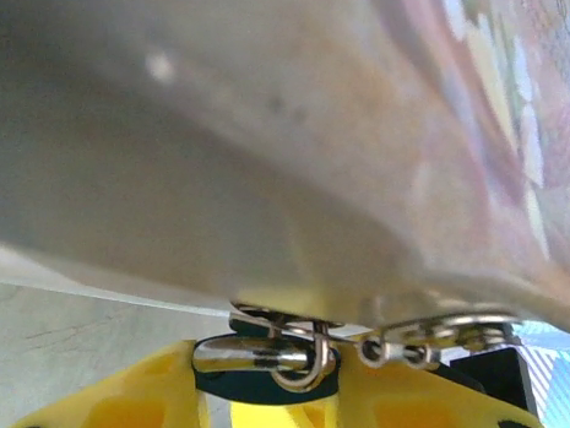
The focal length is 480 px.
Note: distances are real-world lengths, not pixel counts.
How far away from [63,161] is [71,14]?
1.1 centimetres

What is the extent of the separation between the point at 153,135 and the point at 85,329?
0.16m

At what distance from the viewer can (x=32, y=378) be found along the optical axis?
0.16 metres

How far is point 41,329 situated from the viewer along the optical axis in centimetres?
16.0

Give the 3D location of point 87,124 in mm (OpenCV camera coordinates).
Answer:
(-15, -7, 35)

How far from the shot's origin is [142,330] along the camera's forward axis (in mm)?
195

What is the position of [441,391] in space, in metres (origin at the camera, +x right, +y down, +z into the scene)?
(0.023, 0.026, 0.073)

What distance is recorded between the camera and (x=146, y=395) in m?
0.07

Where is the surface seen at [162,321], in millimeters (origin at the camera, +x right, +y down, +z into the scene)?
(-51, 45, 202)

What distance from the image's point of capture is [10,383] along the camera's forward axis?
156 mm

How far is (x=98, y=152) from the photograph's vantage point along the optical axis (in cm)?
3.6

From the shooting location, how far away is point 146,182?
0.127 feet

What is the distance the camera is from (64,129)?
3.5cm

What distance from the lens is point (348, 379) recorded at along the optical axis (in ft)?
0.25
